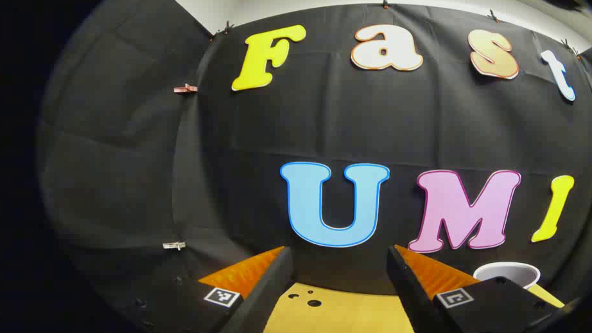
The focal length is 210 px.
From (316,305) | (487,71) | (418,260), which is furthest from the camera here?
(316,305)

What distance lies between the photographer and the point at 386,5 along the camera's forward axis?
0.555 metres

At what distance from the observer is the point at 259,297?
8.3 cm

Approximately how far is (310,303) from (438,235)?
0.527 metres

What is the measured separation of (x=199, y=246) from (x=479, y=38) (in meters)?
1.505

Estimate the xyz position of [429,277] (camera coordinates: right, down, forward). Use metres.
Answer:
(0.067, 0.071, 0.079)

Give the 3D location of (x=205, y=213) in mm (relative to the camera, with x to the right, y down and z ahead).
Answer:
(-381, 214, 769)

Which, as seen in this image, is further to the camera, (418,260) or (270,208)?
(270,208)

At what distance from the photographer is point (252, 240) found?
2.329 feet

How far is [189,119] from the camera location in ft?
2.696

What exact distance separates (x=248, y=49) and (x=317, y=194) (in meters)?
0.729

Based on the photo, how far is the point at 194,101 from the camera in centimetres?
83.2

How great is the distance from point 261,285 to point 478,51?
2.991 ft

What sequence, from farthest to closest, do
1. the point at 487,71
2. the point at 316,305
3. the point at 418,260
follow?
the point at 316,305, the point at 487,71, the point at 418,260

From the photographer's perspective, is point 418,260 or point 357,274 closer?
point 418,260

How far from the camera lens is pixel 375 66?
55.5 centimetres

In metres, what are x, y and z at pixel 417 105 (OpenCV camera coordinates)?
(0.358, -0.211, 0.511)

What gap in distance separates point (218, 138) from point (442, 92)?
2.665 feet

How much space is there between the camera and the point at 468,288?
0.050 m

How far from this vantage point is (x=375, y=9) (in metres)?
0.566

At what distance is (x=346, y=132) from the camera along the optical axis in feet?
1.903

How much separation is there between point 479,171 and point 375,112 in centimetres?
39.1

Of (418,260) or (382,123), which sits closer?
(418,260)
